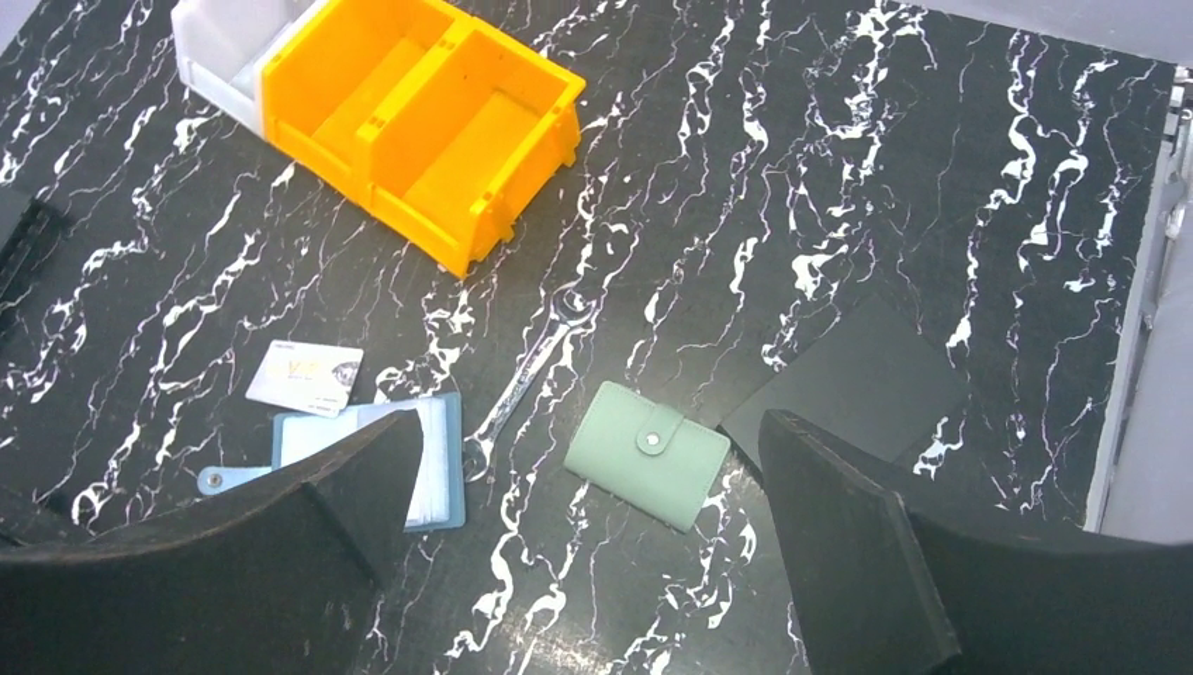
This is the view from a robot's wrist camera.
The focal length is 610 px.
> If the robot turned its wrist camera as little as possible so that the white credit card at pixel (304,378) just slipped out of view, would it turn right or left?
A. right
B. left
A.
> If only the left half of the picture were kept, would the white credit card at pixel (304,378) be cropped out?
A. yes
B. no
B.
